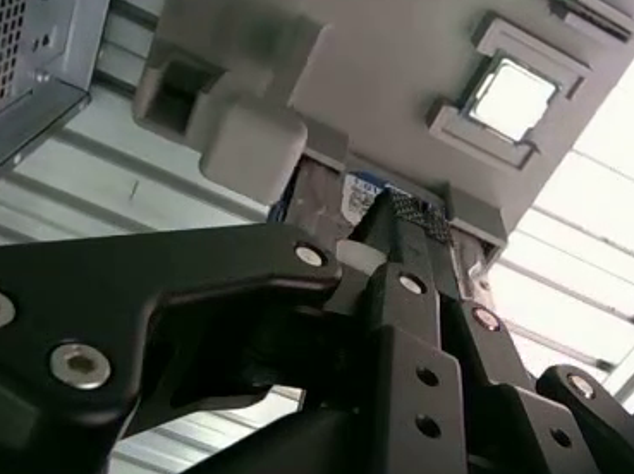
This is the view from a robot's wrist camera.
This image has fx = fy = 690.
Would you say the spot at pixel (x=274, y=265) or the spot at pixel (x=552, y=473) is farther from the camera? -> the spot at pixel (x=274, y=265)
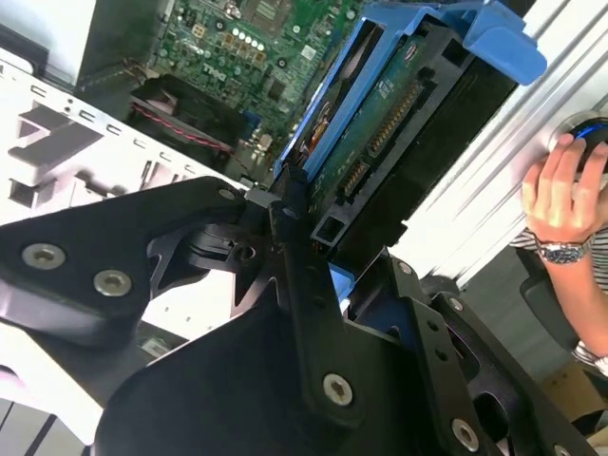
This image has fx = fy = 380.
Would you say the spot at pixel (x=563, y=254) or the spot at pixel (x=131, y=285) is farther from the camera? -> the spot at pixel (x=563, y=254)
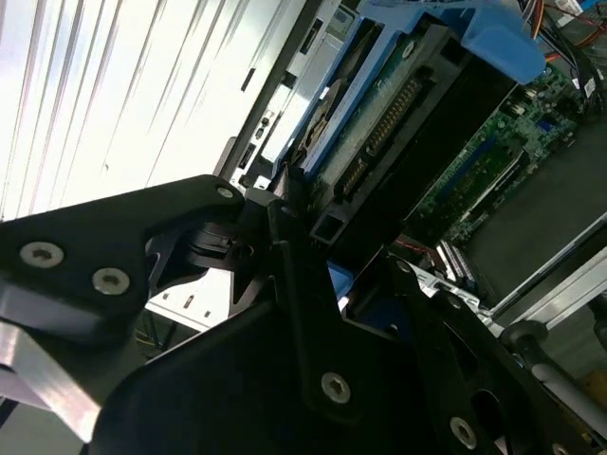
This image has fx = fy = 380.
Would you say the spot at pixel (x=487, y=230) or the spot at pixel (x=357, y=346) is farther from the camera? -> the spot at pixel (x=487, y=230)
